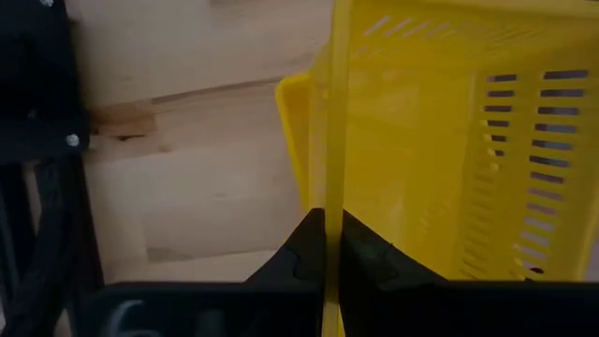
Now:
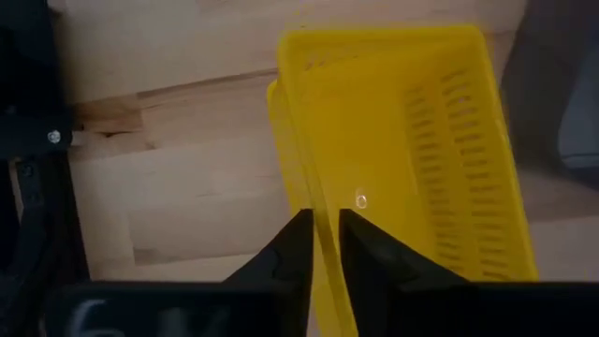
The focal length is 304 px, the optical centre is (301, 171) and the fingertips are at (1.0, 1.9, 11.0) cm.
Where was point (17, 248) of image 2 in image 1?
[36, 247]
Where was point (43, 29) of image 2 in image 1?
[61, 36]
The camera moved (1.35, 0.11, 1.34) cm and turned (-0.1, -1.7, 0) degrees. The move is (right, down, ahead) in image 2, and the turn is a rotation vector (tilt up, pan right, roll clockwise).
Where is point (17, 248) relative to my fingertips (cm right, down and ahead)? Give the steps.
Match in image 1: (36, 247)
Lens distortion: small
Corrected for the turn = (36, 247) rotated by (0.1, 1.7, 0) degrees = (52, 245)
Disparity in x = 52 - 17 = 35 px
Pixels from centre = 52 - 301 = -249 px
Depth = (focal length * move right - pixels from centre * move ahead) / disparity = (304 * 1.35 - (-249) * 1.34) / 35 = (410.4 - (-333.66)) / 35 = 744.06 / 35 = 21.3 cm
Right of the camera ≈ -20.2 cm
Down from the camera ≈ 5.5 cm
From the fingertips = (right, down, depth) - fingertips = (-20.2, 5.5, 21.3) - (1.0, 1.9, 11.0) = (-21.2, 3.6, 10.3) cm
Would the fingertips close on that exact spot? no
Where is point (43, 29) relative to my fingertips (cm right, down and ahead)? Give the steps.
Match in image 1: (61, 36)
Lens distortion: small
Corrected for the turn = (61, 36) rotated by (0.1, 1.7, 0) degrees = (75, 38)
Disparity in x = 75 - 43 = 32 px
Pixels from centre = 75 - 301 = -226 px
Depth = (focal length * move right - pixels from centre * move ahead) / disparity = (304 * 1.35 - (-226) * 1.34) / 32 = (410.4 - (-302.84)) / 32 = 713.24 / 32 = 22.3 cm
Right of the camera ≈ -19.2 cm
Down from the camera ≈ -10.5 cm
From the fingertips = (right, down, depth) - fingertips = (-19.2, -10.5, 22.3) - (1.0, 1.9, 11.0) = (-20.2, -12.4, 11.3) cm
Would the fingertips close on that exact spot? no
